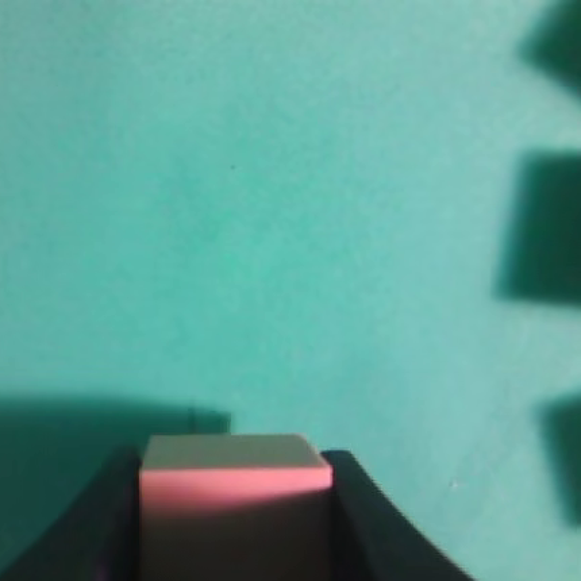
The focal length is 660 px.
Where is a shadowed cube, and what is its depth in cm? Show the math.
Pixel: (235, 507)
Opposite edges: (142, 541), (327, 541)
Size in pixels = 327 - 142 = 185 px
Real size: about 2.8 cm
Depth = focal length * real size / size in pixels = 660 * 2.8 / 185 = 10.0 cm
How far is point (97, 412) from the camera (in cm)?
14.4
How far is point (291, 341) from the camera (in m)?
0.140
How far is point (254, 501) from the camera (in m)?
0.101
